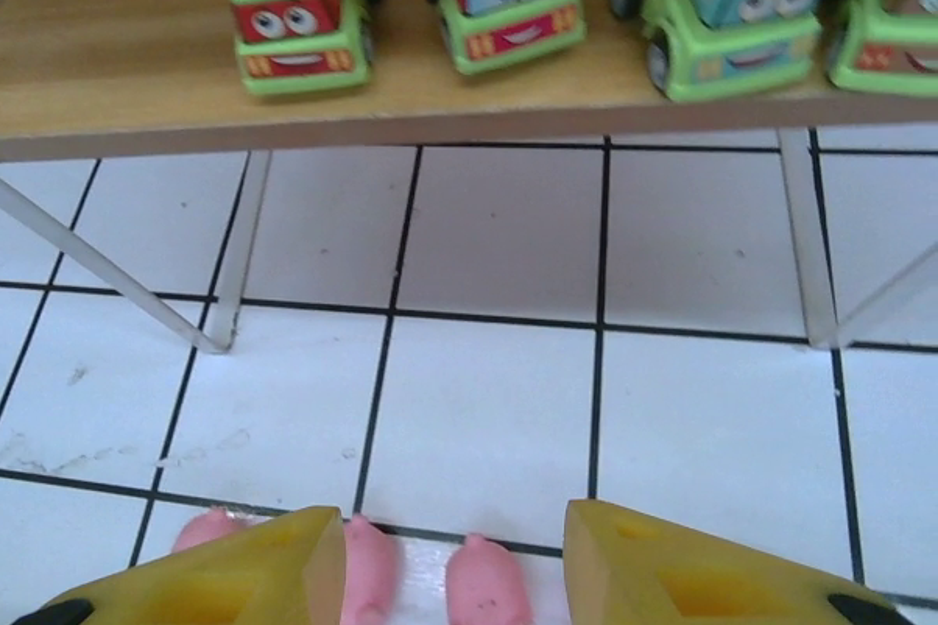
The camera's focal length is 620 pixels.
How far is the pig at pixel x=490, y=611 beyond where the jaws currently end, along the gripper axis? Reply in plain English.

Projected onto the approach axis, the distance from the fingertips to the pig at pixel x=490, y=611 comes to 0.083 m.

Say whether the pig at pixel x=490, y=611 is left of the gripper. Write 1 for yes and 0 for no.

0

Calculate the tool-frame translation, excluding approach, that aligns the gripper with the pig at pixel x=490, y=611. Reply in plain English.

To line the gripper up with the pig at pixel x=490, y=611 in its own frame, it should move 0.016 m to the right and 0.126 m down.

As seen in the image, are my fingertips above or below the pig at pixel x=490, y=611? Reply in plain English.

In the image, the fingertips are above the pig at pixel x=490, y=611.

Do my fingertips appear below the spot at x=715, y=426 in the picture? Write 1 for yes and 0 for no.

1.

